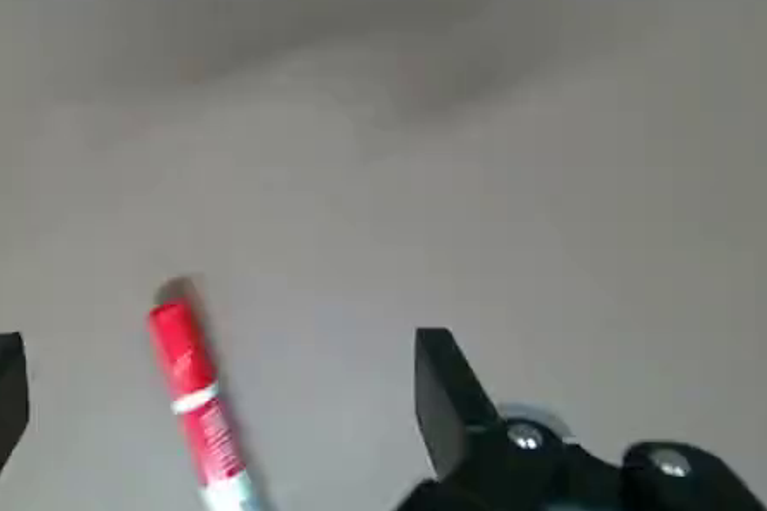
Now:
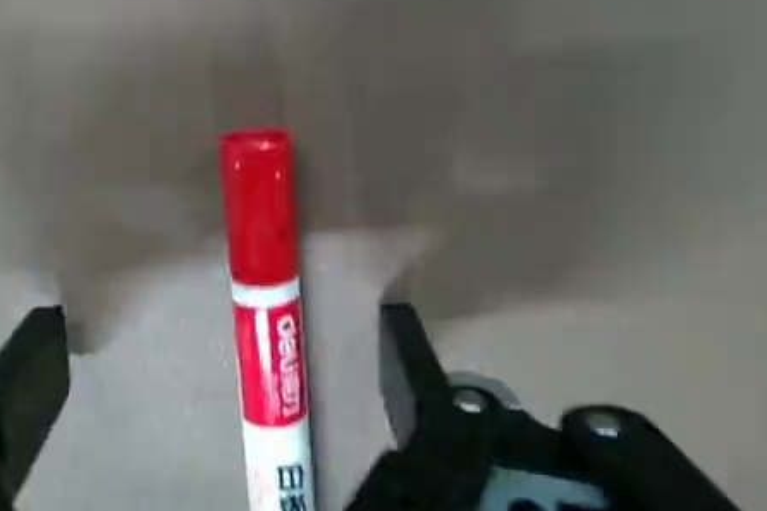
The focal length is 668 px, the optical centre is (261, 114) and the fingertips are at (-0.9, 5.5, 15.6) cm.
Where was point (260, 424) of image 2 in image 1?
[204, 485]
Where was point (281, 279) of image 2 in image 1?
[201, 387]
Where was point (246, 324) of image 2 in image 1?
[184, 416]
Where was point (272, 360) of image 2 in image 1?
[204, 441]
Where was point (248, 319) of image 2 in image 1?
[184, 413]
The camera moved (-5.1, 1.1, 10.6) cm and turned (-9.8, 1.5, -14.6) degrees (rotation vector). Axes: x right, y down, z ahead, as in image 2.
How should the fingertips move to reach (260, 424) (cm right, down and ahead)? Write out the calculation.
Match in image 1: (204, 485)
Lens distortion: small
Corrected for the turn = (204, 485) rotated by (9.8, -1.5, 14.6) degrees = (120, 324)
Shift in x = 120 - 260 = -140 px
Pixels from centre = 120 - 261 = -141 px
Depth = (focal length × move right - pixels from centre × move ahead) / shift = (668 × (-5.1) - (-141) × 10.6) / (-140) = (-3406.8 - (-1494.6)) / (-140) = -1912.2 / (-140) = 13.7 cm
Right of the camera = (x - centre x) × depth / focal length = (260 - 261) × 13.7 / 668 = 0.0 cm
Down from the camera = (y - centre y) × depth / focal length = (424 - 114) × 13.7 / 668 = 6.4 cm
From the fingertips = (right, down, depth) - fingertips = (0.0, 6.4, 13.7) - (-0.9, 5.5, 15.6) = (0.9, 0.9, -1.9) cm
Between the fingers? yes
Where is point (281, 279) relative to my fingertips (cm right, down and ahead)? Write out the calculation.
Match in image 1: (201, 387)
Lens distortion: small
Corrected for the turn = (201, 387) rotated by (9.8, -1.5, 14.6) degrees = (137, 239)
Shift in x = 137 - 281 = -144 px
Pixels from centre = 137 - 261 = -124 px
Depth = (focal length × move right - pixels from centre × move ahead) / shift = (668 × (-5.1) - (-124) × 10.6) / (-144) = (-3406.8 - (-1314.4)) / (-144) = -2092.4 / (-144) = 14.5 cm
Right of the camera = (x - centre x) × depth / focal length = (281 - 261) × 14.5 / 668 = 0.4 cm
Down from the camera = (y - centre y) × depth / focal length = (279 - 114) × 14.5 / 668 = 3.6 cm
From the fingertips = (right, down, depth) - fingertips = (0.4, 3.6, 14.5) - (-0.9, 5.5, 15.6) = (1.3, -1.9, -1.1) cm
Between the fingers? no
